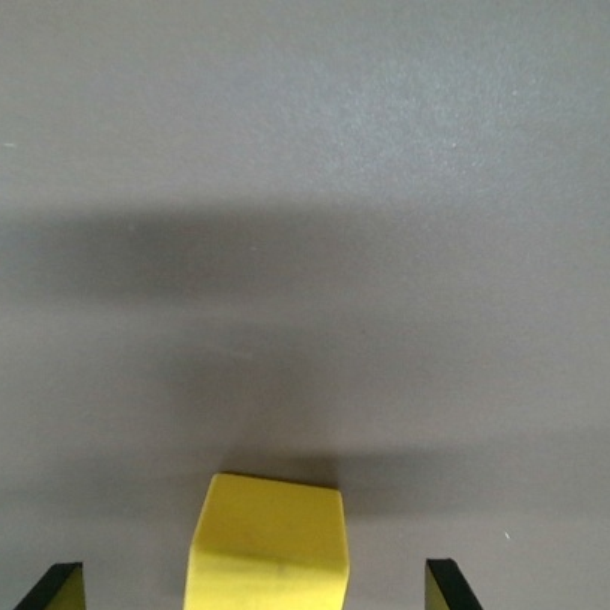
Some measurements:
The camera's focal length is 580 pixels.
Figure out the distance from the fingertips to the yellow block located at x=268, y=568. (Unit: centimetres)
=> 1.5 centimetres.
